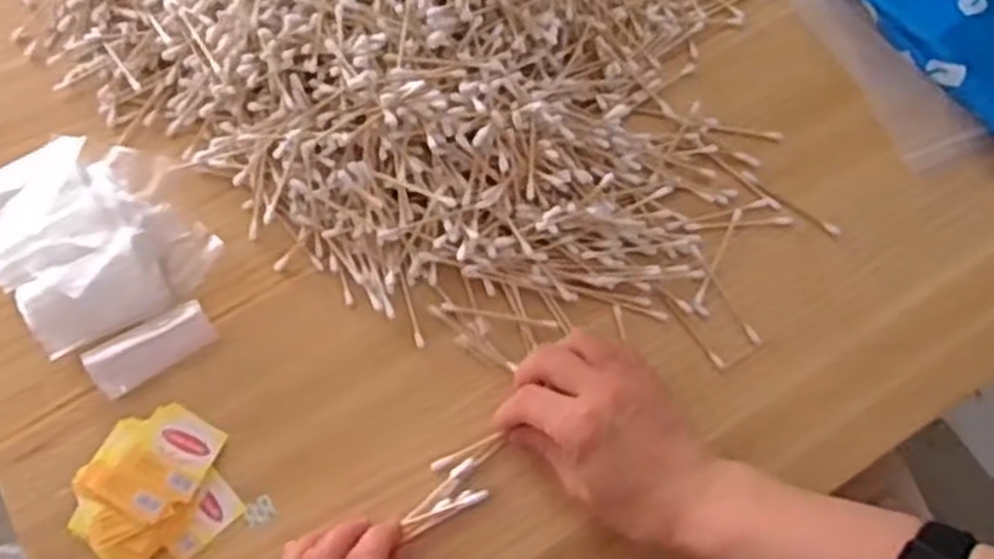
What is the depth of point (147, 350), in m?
0.480
